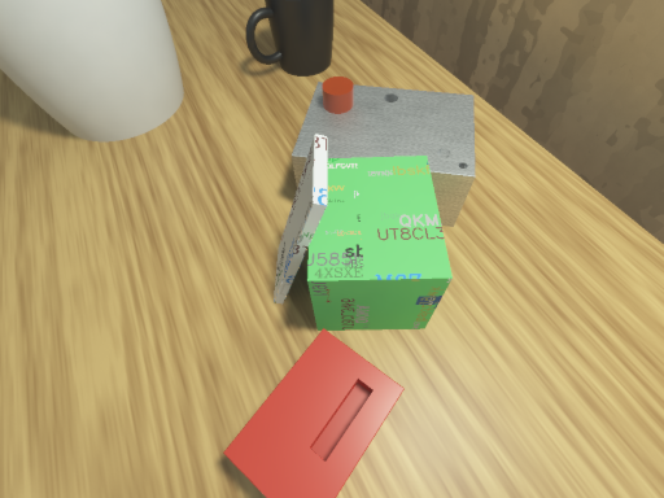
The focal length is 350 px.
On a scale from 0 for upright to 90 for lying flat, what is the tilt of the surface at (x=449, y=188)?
~0°.
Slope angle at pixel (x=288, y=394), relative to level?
~0°.
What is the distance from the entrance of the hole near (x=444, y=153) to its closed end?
~0.5 centimeters.
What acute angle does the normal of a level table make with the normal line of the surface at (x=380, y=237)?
~0°.
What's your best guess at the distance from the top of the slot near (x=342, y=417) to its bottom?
~1.1 centimeters.
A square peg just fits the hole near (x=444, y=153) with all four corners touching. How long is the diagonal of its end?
~1.0 centimeters.
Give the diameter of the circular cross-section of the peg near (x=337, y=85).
~2.6 centimeters.
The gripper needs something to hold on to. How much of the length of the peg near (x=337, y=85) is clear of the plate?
~1.8 centimeters.
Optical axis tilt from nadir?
~32°.
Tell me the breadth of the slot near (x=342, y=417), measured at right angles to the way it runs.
~1.1 centimeters.
